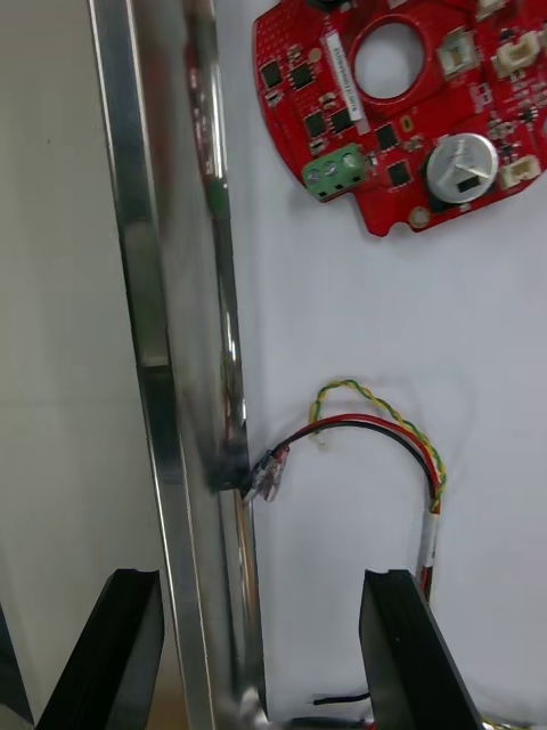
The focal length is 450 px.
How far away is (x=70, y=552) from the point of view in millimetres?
192

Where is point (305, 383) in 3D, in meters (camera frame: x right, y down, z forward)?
(0.015, 0.007, 0.156)

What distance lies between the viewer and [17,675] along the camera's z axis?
0.221 m

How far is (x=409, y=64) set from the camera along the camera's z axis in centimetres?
11.9

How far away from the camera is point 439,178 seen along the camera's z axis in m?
0.118

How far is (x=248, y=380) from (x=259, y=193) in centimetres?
6.2

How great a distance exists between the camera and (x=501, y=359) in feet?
0.479

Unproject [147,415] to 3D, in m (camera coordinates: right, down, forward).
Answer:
(-0.034, 0.015, 0.133)

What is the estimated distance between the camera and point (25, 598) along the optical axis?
0.669 ft

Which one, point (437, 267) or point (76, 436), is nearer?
point (437, 267)

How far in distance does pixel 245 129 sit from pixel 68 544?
17.6cm

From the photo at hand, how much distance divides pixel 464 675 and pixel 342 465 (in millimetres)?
113

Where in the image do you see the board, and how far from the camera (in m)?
(399, 102), 0.121 m

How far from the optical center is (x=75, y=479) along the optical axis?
18.0 cm

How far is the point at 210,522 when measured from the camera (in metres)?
0.158

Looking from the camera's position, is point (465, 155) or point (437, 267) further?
point (437, 267)

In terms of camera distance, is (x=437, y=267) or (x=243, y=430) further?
(x=243, y=430)
